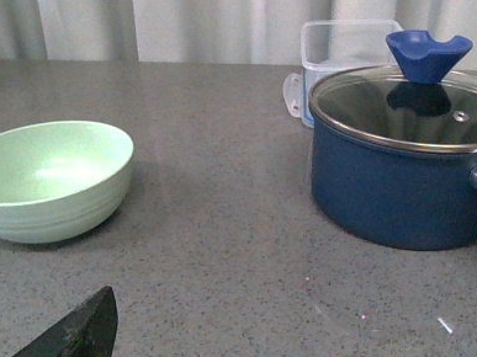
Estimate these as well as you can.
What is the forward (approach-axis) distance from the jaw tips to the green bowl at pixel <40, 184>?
299 millimetres.
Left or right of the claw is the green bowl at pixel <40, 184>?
Hmm, left.
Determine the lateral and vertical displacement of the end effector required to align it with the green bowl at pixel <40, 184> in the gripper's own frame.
Go 211 millimetres left and 141 millimetres down.
